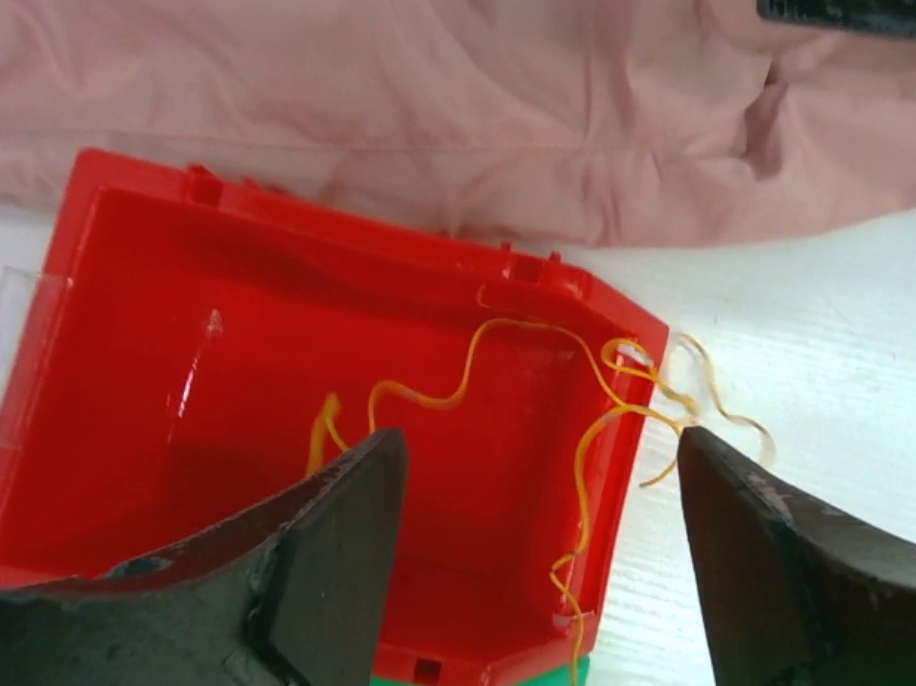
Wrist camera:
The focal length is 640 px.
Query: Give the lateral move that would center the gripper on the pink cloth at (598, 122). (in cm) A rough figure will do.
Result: 2 centimeters right.
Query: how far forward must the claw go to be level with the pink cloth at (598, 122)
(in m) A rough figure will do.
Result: Approx. 0.14 meters.
